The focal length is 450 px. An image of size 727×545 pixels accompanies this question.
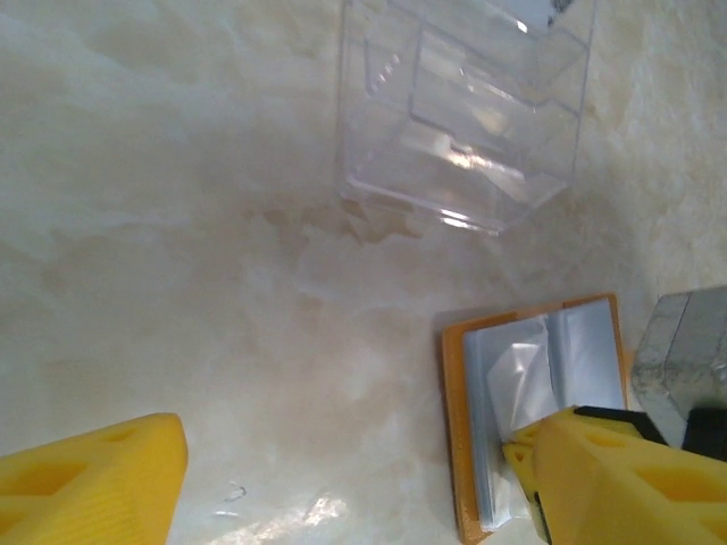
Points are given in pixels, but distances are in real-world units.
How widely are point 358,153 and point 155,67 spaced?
87mm

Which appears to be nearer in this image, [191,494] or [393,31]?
[191,494]

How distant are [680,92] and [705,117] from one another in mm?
57

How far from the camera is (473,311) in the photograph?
231 millimetres

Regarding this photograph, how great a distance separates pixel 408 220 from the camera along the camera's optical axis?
0.214 m

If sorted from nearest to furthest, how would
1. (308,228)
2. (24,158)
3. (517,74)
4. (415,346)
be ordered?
(24,158)
(308,228)
(415,346)
(517,74)

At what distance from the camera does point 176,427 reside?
0.091 m

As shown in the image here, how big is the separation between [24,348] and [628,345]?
34.3 cm

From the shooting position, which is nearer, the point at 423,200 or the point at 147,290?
the point at 147,290

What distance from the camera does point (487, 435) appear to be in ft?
0.692

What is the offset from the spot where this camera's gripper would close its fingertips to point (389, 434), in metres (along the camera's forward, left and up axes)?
(0.099, -0.013, -0.034)

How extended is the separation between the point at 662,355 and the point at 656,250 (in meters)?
0.283

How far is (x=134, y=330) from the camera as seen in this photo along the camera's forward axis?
0.472ft

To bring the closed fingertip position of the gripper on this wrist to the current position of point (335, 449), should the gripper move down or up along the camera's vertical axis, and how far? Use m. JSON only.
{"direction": "down", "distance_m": 0.035}

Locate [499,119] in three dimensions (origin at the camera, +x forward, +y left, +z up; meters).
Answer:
(0.261, -0.084, 0.092)

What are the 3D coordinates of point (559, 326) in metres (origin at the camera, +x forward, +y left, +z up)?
(0.252, -0.115, -0.028)

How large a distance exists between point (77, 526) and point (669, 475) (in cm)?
8.9

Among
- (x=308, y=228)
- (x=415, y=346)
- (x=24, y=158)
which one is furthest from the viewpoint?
(x=415, y=346)

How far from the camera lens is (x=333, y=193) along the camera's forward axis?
19.2 centimetres

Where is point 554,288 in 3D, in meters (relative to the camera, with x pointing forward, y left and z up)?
(0.272, -0.122, -0.008)

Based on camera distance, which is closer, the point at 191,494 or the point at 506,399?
the point at 191,494

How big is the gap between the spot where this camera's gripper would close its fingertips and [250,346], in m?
0.081

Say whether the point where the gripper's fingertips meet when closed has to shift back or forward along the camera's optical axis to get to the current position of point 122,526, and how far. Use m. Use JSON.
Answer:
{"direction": "back", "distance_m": 0.023}

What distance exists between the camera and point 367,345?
0.193 m

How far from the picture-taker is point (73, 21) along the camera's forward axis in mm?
144

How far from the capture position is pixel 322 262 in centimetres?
18.5

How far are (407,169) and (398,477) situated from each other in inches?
5.55
